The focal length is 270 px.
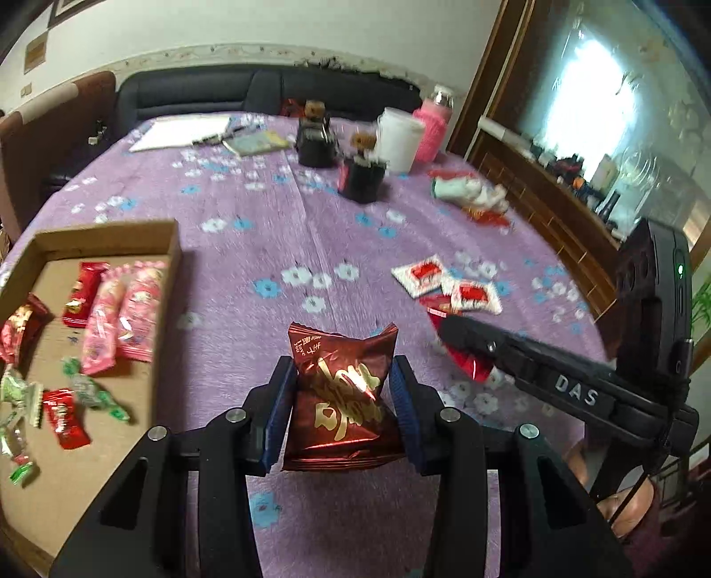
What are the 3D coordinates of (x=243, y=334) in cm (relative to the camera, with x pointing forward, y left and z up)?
(19.2, 7.3, -3.1)

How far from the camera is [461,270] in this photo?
12.13 inches

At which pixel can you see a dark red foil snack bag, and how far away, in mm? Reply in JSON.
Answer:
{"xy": [342, 400], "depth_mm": 100}

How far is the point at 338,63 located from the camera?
1144 mm

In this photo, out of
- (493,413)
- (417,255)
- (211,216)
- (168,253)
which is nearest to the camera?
(493,413)

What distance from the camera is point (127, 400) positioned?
130 mm

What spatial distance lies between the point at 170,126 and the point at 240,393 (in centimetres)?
58.1

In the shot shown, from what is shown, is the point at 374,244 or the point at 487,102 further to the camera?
the point at 487,102

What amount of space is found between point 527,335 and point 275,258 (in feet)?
0.95

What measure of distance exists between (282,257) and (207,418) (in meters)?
0.16

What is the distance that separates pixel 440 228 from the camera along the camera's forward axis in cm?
35.0

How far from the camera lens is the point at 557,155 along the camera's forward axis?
2.793 ft

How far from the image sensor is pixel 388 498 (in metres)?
0.14

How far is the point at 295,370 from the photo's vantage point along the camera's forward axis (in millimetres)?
109

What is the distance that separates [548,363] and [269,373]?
0.544ft

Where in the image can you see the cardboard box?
(107, 236)

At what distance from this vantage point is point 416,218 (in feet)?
1.15

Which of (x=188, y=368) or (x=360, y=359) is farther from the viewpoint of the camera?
(x=188, y=368)

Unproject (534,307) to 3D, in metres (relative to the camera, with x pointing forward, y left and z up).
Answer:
(0.303, -0.259, -0.021)
